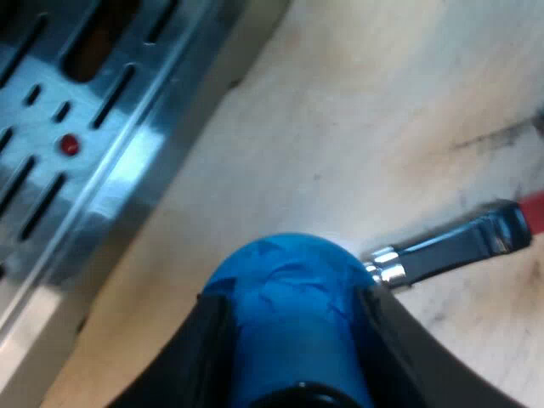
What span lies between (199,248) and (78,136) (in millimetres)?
89

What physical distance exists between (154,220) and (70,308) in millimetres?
68

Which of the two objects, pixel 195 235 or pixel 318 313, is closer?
pixel 318 313

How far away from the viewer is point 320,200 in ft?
0.97

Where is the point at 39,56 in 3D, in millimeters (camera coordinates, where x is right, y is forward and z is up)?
(-111, 240, 74)

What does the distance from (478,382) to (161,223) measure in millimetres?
233

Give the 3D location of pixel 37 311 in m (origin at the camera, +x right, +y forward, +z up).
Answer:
(-0.106, 0.229, -0.042)

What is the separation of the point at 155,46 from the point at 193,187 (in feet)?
0.27

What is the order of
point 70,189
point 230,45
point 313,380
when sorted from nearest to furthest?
point 313,380 → point 70,189 → point 230,45

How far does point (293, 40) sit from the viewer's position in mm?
305

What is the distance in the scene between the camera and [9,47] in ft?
0.79

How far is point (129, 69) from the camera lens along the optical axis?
24.1 cm

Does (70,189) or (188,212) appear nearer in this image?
(70,189)

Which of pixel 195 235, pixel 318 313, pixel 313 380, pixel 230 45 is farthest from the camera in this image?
pixel 195 235

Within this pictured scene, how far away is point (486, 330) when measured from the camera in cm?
28.9

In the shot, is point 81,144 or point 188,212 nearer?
point 81,144

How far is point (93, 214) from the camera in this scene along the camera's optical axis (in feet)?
0.77

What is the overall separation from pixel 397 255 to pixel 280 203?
0.07 metres

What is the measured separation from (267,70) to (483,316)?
187mm

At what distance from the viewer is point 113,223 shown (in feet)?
0.79

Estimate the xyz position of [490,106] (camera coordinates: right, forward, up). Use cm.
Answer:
(12.4, 30.5, 6.5)

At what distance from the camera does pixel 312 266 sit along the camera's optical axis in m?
0.12

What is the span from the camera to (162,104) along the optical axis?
24.2cm
